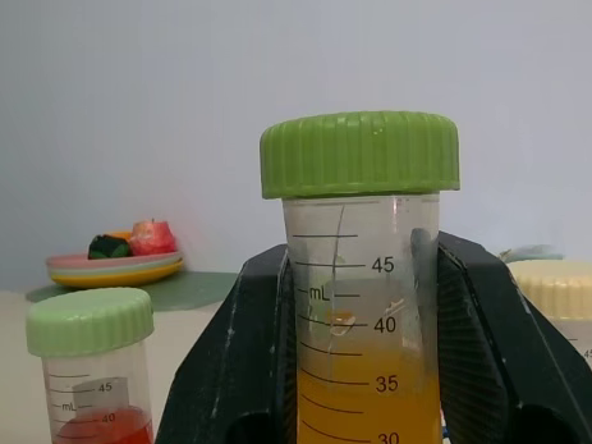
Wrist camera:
Prompt: Is the yellow tube near (x=359, y=339) less than 3.6 centimeters out from the lens? Yes or no?
Response: No

Prompt: How far does pixel (x=255, y=288) sit from pixel (x=362, y=273) in cm? Number only.
Response: 1.7

Prompt: Pixel (x=519, y=342) is less than 4 centimeters from camera, true? Yes or no?
Response: No

